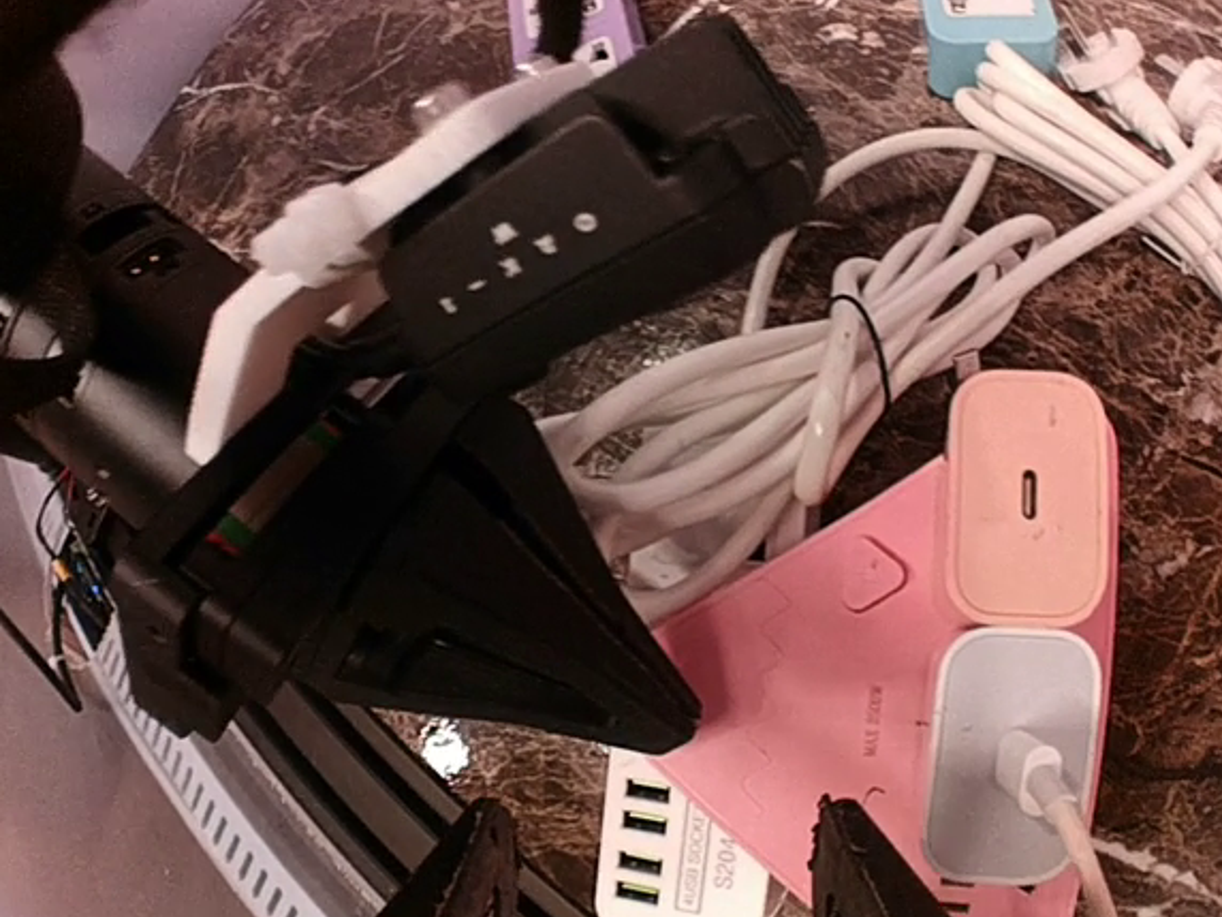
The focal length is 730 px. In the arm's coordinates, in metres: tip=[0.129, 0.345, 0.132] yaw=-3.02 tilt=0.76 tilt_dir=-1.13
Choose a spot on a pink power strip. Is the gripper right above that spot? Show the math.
Pink power strip: pixel (808, 659)
Going straight down, the gripper lands at: (750, 769)
Gap right in the picture ~ 0.013 m
Gap up in the picture ~ 0.025 m
Picture right, in the arm's axes = (cos(yaw), sin(yaw)) = (cos(-3.02), sin(-3.02)) = (-0.993, -0.121)
Picture up, in the arm's axes = (-sin(yaw), cos(yaw)) = (0.121, -0.993)
Move = gap right * picture right + gap up * picture up = 0.013 * (-0.993, -0.121) + 0.025 * (0.121, -0.993) = (-0.010, -0.026) m
New position = tip + move = (0.129, 0.345) + (-0.010, -0.026) = (0.119, 0.319) m
Distance to move = sqrt((-0.010)**2 + (-0.026)**2) = 0.028 m
Lined up (within 0.02 m)? 0.028 >= 0.02, so no
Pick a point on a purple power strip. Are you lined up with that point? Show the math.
Purple power strip: pixel (614, 35)
Going straight down, the gripper lands at: (750, 769)
Gap right in the picture ~ -0.045 m
Gap up in the picture ~ 0.249 m
Picture right, in the arm's axes = (cos(yaw), sin(yaw)) = (cos(-3.02), sin(-3.02)) = (-0.993, -0.121)
Picture up, in the arm's axes = (-sin(yaw), cos(yaw)) = (0.121, -0.993)
Move = gap right * picture right + gap up * picture up = -0.045 * (-0.993, -0.121) + 0.249 * (0.121, -0.993) = (0.075, -0.242) m
New position = tip + move = (0.129, 0.345) + (0.075, -0.242) = (0.204, 0.103) m
Distance to move = sqrt(0.075**2 + (-0.242)**2) = 0.253 m
Lined up (within 0.02 m)? 0.253 >= 0.02, so no
